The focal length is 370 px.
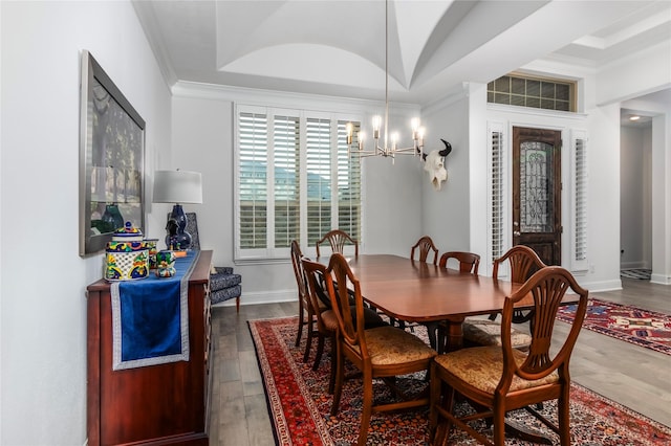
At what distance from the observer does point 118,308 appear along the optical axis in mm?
1828

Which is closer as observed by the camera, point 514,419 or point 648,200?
point 514,419

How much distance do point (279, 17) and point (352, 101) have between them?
1.75 metres

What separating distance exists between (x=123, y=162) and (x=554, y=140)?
18.4 feet

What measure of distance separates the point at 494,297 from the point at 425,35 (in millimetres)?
3303

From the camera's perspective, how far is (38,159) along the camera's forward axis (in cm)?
141

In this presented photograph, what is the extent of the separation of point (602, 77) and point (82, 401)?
7145 mm

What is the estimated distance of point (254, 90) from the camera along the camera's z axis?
5.01m

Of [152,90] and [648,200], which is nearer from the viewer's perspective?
[152,90]

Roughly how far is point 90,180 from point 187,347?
97cm

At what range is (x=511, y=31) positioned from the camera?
3.39m

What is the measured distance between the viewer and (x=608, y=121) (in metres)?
5.80

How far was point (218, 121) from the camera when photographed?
16.2 ft

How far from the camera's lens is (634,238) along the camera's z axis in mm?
8062

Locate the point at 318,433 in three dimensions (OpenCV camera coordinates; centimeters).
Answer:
(-9, 116, 205)

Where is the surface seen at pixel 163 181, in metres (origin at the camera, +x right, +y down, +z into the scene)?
(-1.42, -0.34, 3.08)

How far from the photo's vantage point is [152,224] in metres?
3.51

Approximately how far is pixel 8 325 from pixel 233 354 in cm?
220

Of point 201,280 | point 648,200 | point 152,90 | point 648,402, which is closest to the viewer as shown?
point 201,280

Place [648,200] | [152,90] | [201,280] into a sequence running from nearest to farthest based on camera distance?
[201,280]
[152,90]
[648,200]

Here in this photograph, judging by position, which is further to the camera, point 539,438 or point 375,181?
point 375,181

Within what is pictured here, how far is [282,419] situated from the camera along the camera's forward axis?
86.5 inches

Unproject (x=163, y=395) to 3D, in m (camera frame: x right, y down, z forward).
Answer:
(-0.87, 0.87, 1.89)
